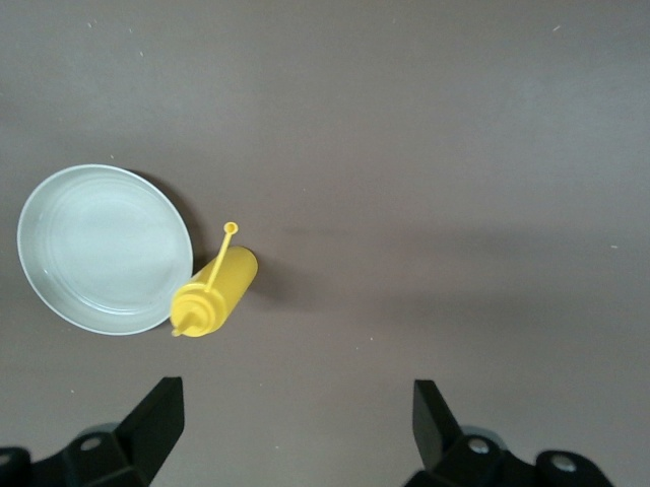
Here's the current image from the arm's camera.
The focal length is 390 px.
Depth to point 197,116, please. In cm, please. Tell me briefly.
Answer:
The depth is 42.6 centimeters.
camera to point 436,166 distance pls
In cm, please. Tell me briefly.
Answer:
Roughly 43.0 centimeters.
Assess if point 171,28 is at a larger distance from the camera than point 484,323.
Answer:
no
